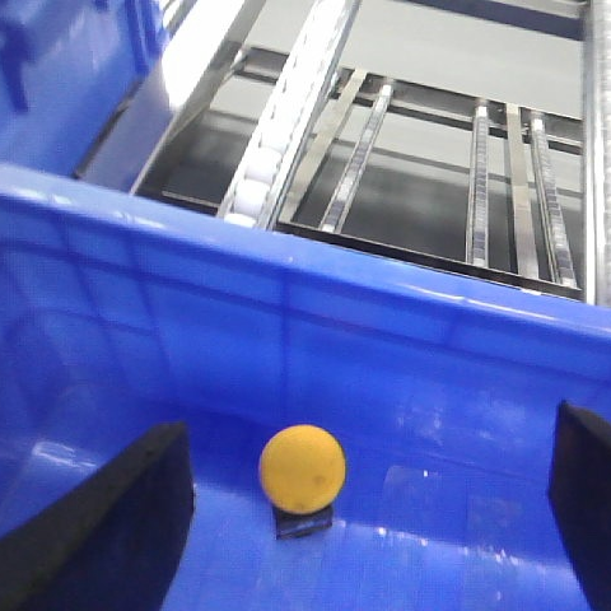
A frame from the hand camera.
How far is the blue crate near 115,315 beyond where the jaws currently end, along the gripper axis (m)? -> 0.177
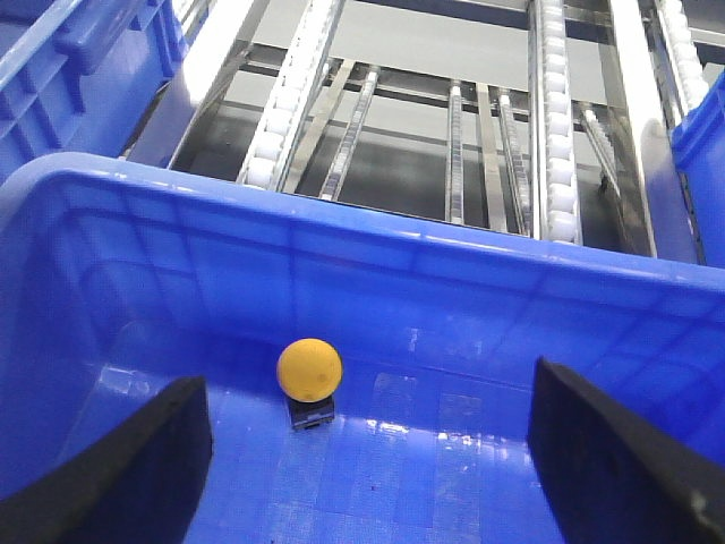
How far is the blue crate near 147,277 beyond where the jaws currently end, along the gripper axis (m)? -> 0.242
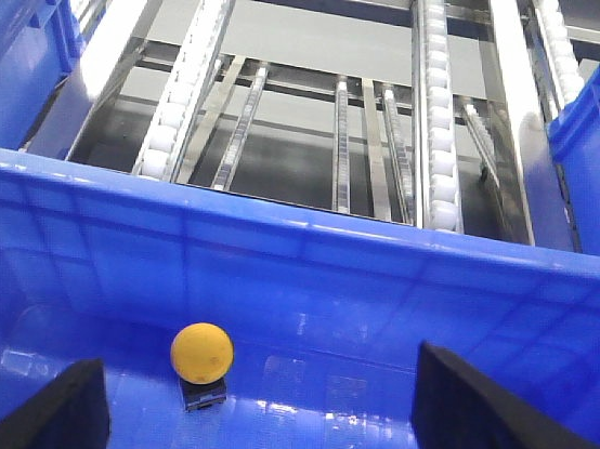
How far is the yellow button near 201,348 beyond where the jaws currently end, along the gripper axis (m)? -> 0.191
